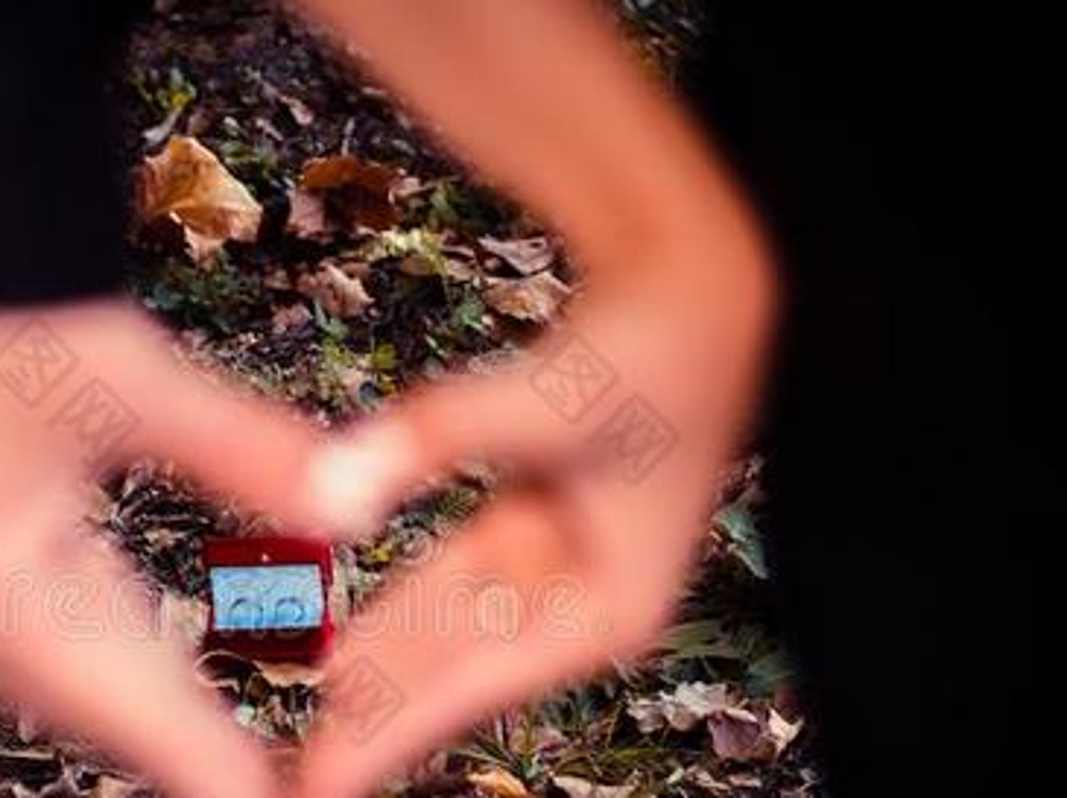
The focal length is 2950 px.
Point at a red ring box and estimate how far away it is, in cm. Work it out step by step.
Position in the image: (270, 597)
Edge pixels: (206, 568), (331, 624)
Size in pixels = sqrt((331 - 206)**2 + (624 - 568)**2) = 137 px
Real size ~ 6.3 cm
Depth = focal length * real size / size in pixels = 2950 * 6.3 / 137 = 135.7 cm
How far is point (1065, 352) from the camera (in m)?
0.897
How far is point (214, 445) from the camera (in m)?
1.146
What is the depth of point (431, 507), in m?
1.483
